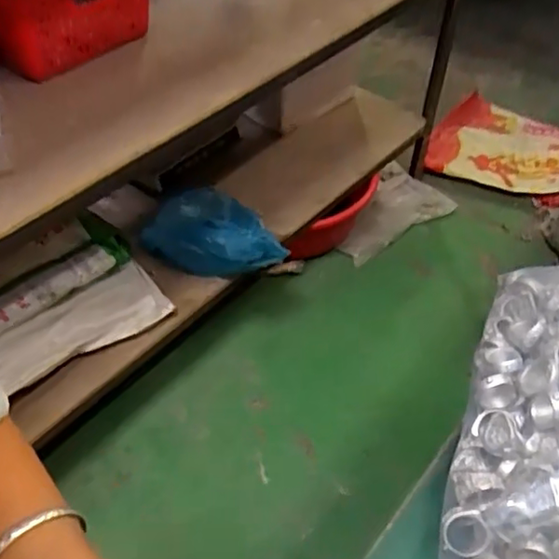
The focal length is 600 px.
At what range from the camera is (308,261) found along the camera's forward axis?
56.56 inches

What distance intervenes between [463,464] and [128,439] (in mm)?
973

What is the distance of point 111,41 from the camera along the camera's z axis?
3.275 ft

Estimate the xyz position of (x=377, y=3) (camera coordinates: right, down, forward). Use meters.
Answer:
(0.176, -0.498, 1.142)

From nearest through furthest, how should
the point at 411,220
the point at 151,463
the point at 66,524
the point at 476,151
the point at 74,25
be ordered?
1. the point at 66,524
2. the point at 74,25
3. the point at 151,463
4. the point at 411,220
5. the point at 476,151

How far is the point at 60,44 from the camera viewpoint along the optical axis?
3.152ft

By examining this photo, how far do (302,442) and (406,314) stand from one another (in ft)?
1.30

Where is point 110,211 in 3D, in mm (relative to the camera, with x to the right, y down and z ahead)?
(-372, -147, 1312)

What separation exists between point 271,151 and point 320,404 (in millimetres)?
583

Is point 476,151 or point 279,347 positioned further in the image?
point 476,151

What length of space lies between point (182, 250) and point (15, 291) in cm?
31.8

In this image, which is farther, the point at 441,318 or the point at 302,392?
the point at 441,318

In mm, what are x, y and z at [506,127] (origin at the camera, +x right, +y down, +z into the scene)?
(650, -434, 1806)

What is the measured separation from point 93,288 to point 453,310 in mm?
781

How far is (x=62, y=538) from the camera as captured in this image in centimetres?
30.1

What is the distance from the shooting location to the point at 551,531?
1.050ft

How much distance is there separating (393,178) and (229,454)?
867 millimetres

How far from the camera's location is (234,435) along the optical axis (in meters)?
1.17

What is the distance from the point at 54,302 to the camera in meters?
1.02

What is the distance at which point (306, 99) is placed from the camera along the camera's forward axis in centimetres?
145.7

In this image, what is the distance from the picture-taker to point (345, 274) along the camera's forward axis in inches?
55.99

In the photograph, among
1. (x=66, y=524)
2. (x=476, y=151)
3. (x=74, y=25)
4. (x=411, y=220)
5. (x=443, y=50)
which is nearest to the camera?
(x=66, y=524)

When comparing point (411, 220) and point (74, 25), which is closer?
point (74, 25)
